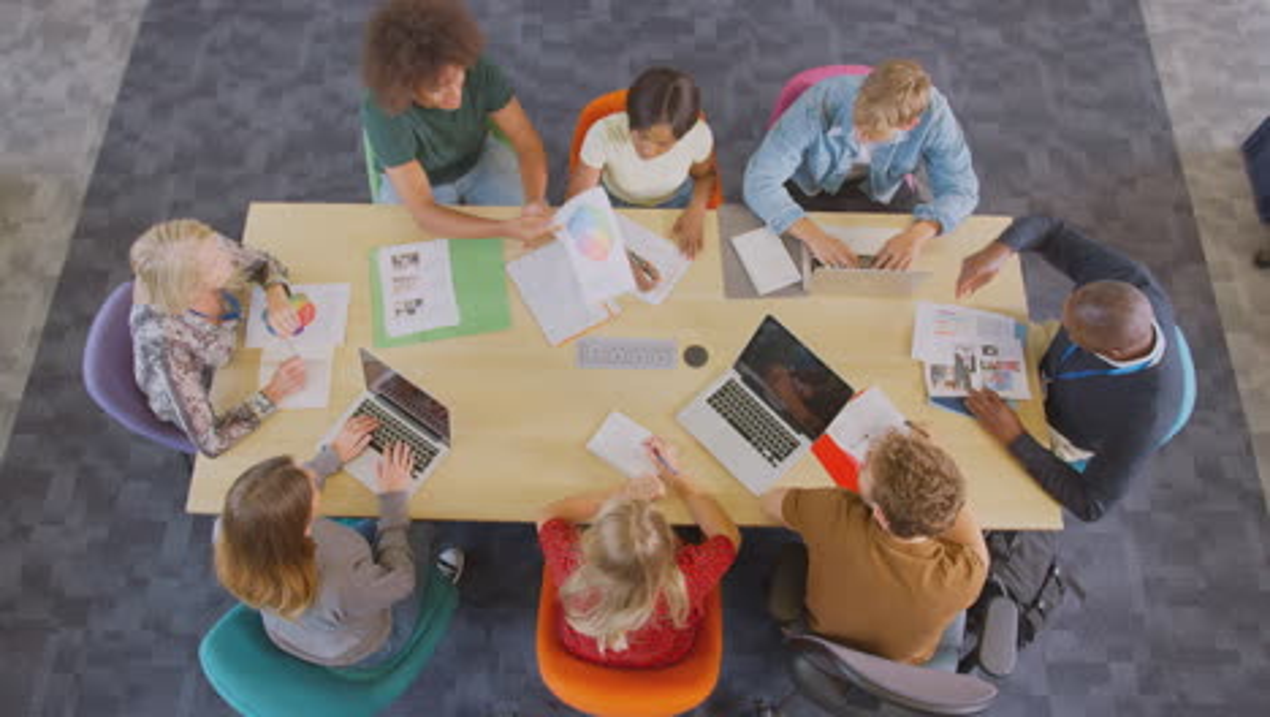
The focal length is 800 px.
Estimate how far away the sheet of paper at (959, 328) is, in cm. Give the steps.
Opposite edges: (912, 330), (1020, 340)
Actual size ≈ 28.5 cm
Size in the image = √((1020 - 912)² + (340 - 330)²) = 108 px
Distance = focal length · actual size / size in the image = 800 · 28.5 / 108 = 211.1 cm
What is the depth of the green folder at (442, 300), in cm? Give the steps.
Opposite edges: (372, 293), (508, 293)
Actual size ≈ 36.6 cm
Size in the image = 508 - 372 = 136 px
Distance = focal length · actual size / size in the image = 800 · 36.6 / 136 = 215.3 cm
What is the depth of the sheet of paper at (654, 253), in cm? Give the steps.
Opposite edges: (617, 216), (690, 264)
Actual size ≈ 24.2 cm
Size in the image = √((690 - 617)² + (264 - 216)²) = 87 px
Distance = focal length · actual size / size in the image = 800 · 24.2 / 87 = 222.5 cm
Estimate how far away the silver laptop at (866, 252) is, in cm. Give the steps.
Opposite edges: (801, 268), (928, 273)
Actual size ≈ 34.3 cm
Size in the image = √((928 - 801)² + (273 - 268)²) = 127 px
Distance = focal length · actual size / size in the image = 800 · 34.3 / 127 = 216.1 cm
